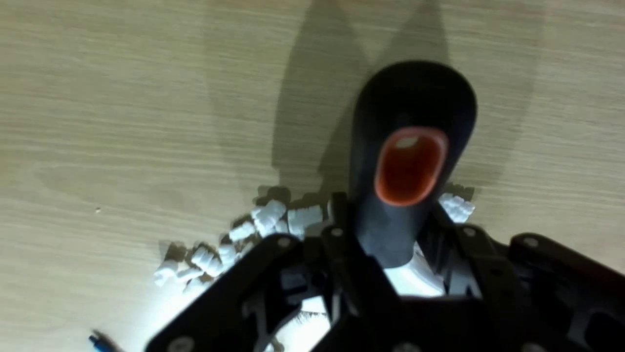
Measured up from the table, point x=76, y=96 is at 0.0 centimeters.
